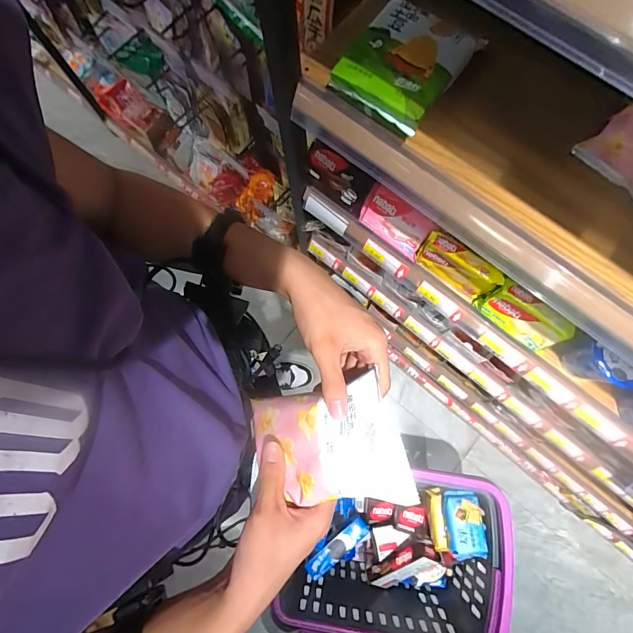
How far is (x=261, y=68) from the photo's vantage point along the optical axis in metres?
0.862

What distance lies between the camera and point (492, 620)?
92.5 cm

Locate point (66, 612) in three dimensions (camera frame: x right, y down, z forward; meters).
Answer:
(-0.146, 0.172, 0.224)

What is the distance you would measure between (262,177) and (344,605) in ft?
4.430

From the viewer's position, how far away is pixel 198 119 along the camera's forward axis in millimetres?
1260

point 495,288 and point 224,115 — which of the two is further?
point 224,115

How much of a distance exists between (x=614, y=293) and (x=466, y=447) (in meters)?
1.151

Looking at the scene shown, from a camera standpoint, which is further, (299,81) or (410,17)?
(299,81)

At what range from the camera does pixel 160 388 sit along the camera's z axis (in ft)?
1.062

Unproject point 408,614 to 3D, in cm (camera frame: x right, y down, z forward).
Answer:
(24.5, 79.6, 102.8)

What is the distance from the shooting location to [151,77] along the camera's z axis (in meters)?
1.184

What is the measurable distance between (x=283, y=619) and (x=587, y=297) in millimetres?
992

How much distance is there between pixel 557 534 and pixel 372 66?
1.606 m

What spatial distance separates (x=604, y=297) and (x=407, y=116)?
0.958ft

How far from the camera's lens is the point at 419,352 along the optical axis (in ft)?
3.722

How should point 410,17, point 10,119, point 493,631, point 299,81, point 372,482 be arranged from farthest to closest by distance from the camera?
1. point 493,631
2. point 299,81
3. point 410,17
4. point 372,482
5. point 10,119

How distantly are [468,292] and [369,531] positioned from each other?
0.883 meters

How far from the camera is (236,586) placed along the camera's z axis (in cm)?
31.1

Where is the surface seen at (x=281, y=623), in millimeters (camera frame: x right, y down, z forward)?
(-86, 742, 931)

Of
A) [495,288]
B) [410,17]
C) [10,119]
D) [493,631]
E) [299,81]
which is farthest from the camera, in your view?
[493,631]

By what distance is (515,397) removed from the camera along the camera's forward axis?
2.795 feet

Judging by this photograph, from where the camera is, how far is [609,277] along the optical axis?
0.413 m

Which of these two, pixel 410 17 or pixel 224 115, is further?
pixel 224 115
